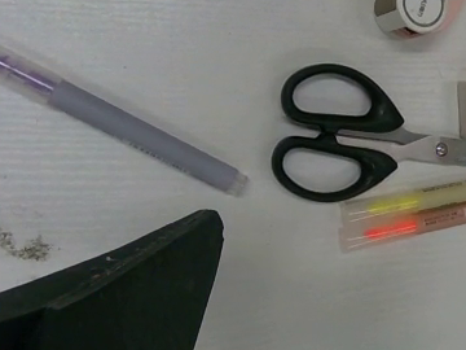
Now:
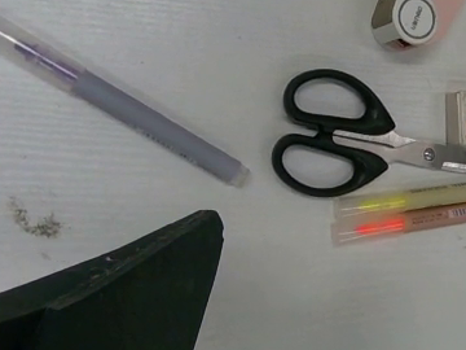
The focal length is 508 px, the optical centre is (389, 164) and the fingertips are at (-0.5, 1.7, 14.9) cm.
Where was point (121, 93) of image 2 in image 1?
[103, 102]
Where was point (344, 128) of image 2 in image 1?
[349, 127]
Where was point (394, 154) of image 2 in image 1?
[403, 152]
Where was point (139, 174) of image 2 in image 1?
[128, 187]
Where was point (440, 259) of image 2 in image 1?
[456, 259]
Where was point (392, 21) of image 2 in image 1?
[397, 8]
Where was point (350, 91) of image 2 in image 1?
[353, 86]
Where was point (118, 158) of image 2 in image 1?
[105, 172]
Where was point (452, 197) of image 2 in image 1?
out of view
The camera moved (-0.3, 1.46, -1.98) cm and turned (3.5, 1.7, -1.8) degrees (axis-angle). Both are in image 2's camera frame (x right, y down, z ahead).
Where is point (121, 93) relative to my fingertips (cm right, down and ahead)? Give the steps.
Match in image 1: (103, 102)
Lens distortion: small
With the camera's turn undone = (103, 102) rotated by (-3.5, -1.7, 1.8) degrees = (86, 123)
Parallax in x = 86 - 121 = -35 px
Pixels from centre = 86 - 389 = -303 px
Depth = (focal length * move right - pixels from centre * move ahead) / parallax = (508 * (-0.3) - (-303) * (-1.98)) / (-35) = (-152.4 - 599.94) / (-35) = -752.34 / (-35) = 21.5 cm
Right of the camera ~ -11.5 cm
Down from the camera ~ -3.0 cm
Offset = (right, down, depth) - fingertips = (-11.5, -3.0, 21.5) - (-0.5, 1.7, 14.9) = (-11.0, -4.7, 6.6) cm
Between the fingers? no
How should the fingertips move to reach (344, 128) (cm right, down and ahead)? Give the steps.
Match in image 1: (349, 127)
Lens distortion: small
With the camera's turn undone = (349, 127) rotated by (-3.5, -1.7, 1.8) degrees = (335, 157)
Parallax in y = 157 - 128 = 29 px
Pixels from centre = 157 - 164 = -7 px
Depth = (focal length * move down - pixels from centre * move ahead) / parallax = (508 * 1.46 - (-7) * (-1.98)) / 29 = (741.68 - 13.86) / 29 = 727.82 / 29 = 25.1 cm
Right of the camera = (x - centre x) * depth / focal length = (344 - 389) * 25.1 / 508 = -2.2 cm
Down from the camera = (y - centre y) * depth / focal length = (128 - 164) * 25.1 / 508 = -1.8 cm
Offset = (right, down, depth) - fingertips = (-2.2, -1.8, 25.1) - (-0.5, 1.7, 14.9) = (-1.7, -3.5, 10.2) cm
Between the fingers? no
